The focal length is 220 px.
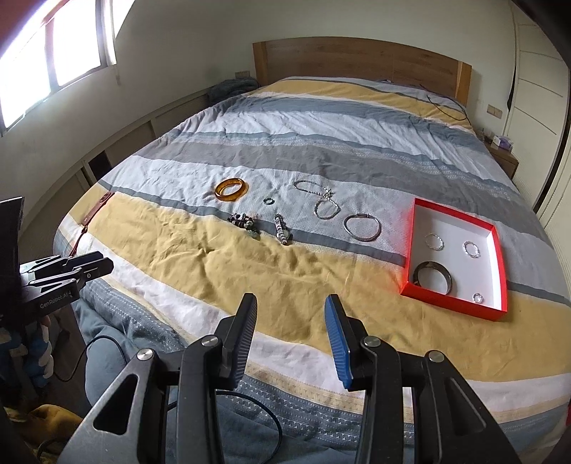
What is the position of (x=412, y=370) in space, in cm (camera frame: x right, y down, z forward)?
(4.7, 4.9, 6.5)

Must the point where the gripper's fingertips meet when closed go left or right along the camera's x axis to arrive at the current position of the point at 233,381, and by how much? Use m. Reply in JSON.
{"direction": "left", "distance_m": 0.022}

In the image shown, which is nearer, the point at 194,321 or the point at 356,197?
the point at 194,321

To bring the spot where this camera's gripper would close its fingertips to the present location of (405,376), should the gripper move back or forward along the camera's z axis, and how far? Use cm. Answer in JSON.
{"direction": "back", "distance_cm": 6.6}

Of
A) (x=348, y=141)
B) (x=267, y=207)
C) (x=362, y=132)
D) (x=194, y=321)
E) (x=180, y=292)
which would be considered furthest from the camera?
(x=362, y=132)

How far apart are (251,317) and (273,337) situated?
0.637ft

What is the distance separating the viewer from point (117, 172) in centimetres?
65.9

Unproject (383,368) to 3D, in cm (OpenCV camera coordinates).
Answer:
(3.3, 4.4, 6.3)

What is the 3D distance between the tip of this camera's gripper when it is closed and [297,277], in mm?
205

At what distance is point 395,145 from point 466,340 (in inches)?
25.19

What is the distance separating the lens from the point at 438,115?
0.975 meters

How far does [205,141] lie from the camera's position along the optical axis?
76.0 centimetres

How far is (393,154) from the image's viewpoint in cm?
59.1

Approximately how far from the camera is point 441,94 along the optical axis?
111.2 centimetres

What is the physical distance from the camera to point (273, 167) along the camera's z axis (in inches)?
21.73

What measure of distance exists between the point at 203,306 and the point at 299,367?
161 millimetres

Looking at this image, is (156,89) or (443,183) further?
(156,89)

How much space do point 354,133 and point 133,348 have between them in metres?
0.868

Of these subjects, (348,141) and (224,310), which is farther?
(348,141)

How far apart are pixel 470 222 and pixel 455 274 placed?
135mm

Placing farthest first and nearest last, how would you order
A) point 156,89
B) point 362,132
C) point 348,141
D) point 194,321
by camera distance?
point 156,89, point 362,132, point 348,141, point 194,321

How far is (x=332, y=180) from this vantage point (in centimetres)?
49.9

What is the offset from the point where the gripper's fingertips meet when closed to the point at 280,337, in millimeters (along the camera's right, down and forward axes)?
(-14, 88, 146)

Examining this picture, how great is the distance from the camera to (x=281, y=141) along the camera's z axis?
0.672m

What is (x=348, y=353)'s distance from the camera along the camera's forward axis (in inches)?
2.95

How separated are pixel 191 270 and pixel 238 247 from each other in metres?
0.092

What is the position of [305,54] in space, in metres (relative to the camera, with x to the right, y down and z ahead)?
(0.126, -1.570, 1.328)
